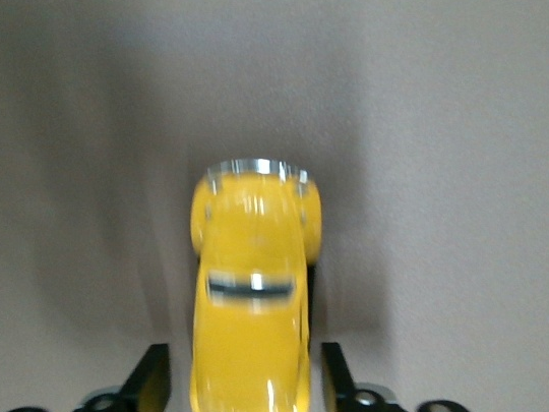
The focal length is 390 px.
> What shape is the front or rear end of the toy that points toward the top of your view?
It is rounded, with a curved silver bumper around it.
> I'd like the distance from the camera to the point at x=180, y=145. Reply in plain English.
15.1 cm, roughly.
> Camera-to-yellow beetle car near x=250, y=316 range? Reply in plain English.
I'd estimate 12.9 cm.
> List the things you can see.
A yellow toy car, my gripper's fingers, a grey surface
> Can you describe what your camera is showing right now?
I see a shiny yellow toy car from above, resting on a plain grey surface. The dark tips of my gripper are on either side of it at the bottom of the view, and soft shadows fall across the surface.
